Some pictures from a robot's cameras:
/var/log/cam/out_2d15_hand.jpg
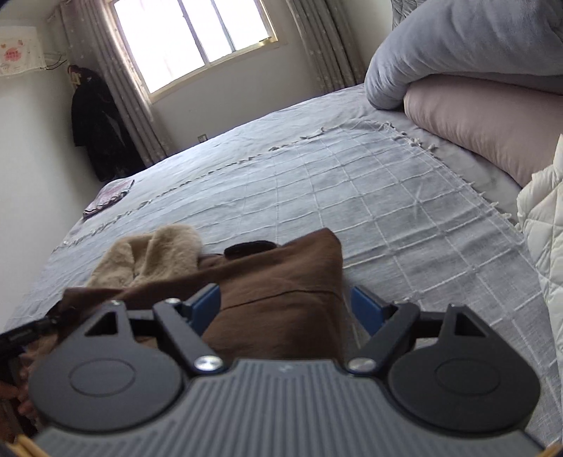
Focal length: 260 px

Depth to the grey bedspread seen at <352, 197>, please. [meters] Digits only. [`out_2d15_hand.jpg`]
0.404

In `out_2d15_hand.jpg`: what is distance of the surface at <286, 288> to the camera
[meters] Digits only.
0.193

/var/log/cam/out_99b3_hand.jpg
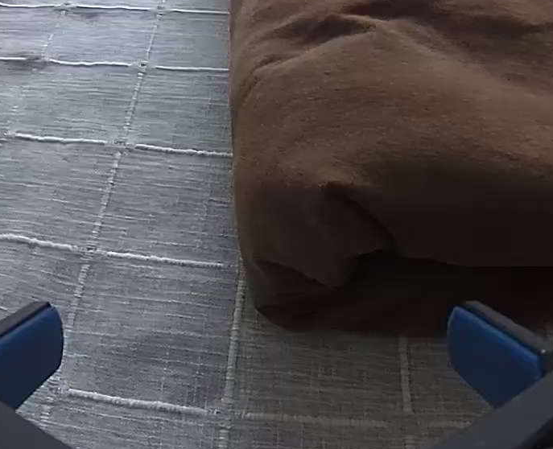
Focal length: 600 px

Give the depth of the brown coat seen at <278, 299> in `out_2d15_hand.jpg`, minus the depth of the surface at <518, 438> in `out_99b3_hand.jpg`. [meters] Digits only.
0.115

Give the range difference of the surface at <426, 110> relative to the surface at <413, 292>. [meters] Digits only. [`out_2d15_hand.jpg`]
0.214

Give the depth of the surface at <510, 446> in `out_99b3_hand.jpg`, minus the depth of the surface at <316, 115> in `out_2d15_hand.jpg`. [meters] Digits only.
-0.861

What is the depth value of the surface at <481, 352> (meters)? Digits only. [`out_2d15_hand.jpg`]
0.051

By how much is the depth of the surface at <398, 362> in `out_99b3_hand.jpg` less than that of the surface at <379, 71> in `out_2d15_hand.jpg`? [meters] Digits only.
0.353

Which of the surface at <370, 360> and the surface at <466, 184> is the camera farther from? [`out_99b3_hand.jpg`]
surface at <370, 360>

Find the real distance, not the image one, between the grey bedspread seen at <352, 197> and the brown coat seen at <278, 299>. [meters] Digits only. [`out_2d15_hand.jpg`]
0.265

